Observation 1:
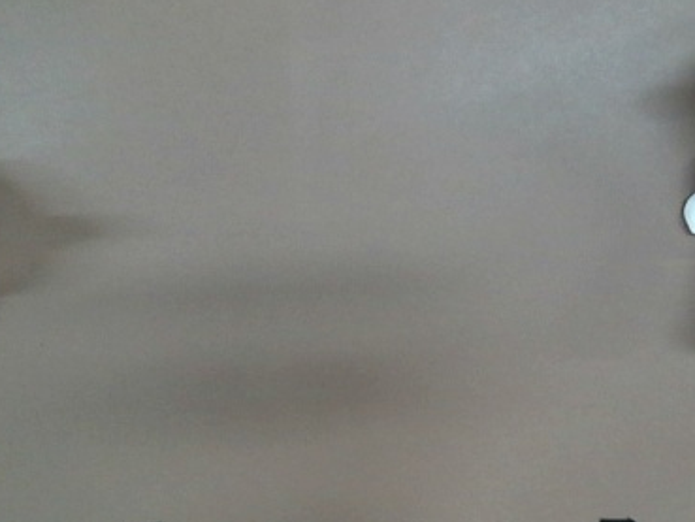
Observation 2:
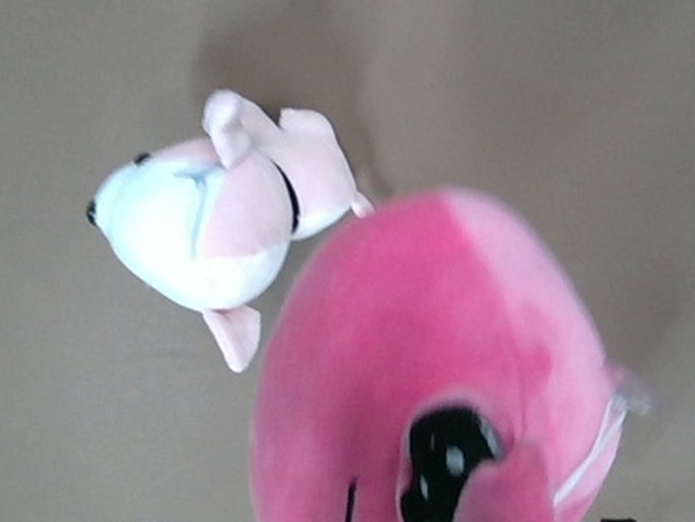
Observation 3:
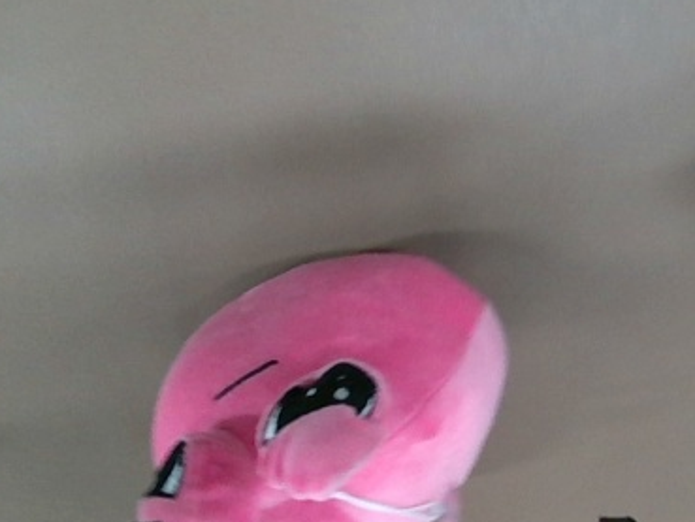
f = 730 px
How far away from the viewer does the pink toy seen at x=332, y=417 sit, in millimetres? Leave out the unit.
259
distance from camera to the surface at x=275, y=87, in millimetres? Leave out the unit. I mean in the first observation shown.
636
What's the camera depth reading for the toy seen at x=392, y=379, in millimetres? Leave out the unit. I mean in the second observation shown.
203
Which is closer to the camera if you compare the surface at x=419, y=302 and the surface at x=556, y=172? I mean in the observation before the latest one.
surface at x=419, y=302
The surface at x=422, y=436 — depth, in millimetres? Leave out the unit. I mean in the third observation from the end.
667
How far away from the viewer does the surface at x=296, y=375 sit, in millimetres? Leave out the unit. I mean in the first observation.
674
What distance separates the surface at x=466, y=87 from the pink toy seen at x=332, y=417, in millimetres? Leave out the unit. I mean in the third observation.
215
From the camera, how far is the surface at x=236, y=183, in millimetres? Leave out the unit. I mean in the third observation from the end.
654
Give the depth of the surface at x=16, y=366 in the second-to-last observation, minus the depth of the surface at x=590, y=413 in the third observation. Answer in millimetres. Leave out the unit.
227
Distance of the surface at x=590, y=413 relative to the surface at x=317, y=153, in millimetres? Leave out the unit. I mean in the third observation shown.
228
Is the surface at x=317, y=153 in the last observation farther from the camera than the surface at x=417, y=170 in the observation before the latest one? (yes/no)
no
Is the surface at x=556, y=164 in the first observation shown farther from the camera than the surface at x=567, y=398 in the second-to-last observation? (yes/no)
yes
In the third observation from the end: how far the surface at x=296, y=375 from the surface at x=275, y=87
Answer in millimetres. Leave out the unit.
256
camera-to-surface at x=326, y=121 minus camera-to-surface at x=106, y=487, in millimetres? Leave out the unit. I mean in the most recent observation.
-82
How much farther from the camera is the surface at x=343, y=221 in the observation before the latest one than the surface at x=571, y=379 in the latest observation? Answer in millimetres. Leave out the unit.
125
